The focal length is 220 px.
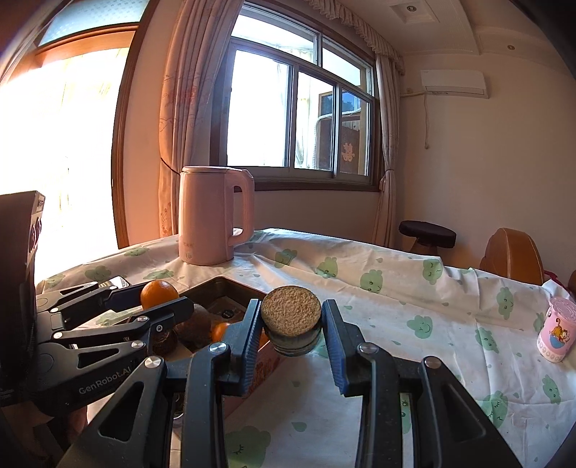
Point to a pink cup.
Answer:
[556,329]

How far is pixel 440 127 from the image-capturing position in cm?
174.1

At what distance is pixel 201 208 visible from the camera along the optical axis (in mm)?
435

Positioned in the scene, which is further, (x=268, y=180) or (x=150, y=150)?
(x=268, y=180)

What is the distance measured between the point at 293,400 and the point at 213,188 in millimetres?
405

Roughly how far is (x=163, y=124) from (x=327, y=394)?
1.147 m

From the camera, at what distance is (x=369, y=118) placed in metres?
1.955

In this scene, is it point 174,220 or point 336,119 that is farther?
point 336,119

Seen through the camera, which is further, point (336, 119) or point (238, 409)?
point (336, 119)

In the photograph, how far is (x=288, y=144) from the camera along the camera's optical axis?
1.464m

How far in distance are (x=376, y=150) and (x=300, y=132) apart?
998 mm

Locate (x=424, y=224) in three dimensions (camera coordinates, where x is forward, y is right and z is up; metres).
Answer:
(1.915, 1.341, 0.234)

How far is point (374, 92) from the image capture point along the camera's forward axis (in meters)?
1.860

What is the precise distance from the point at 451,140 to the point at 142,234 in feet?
9.217

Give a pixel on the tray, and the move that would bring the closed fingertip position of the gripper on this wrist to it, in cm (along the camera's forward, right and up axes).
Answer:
(230,288), offset (19.5, -9.2, -2.5)

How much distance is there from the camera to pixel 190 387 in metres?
0.055

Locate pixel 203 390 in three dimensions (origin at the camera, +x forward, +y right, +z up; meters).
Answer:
(0.055, -0.027, -0.045)

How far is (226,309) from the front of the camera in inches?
12.28

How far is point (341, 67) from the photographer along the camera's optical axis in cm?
167.4
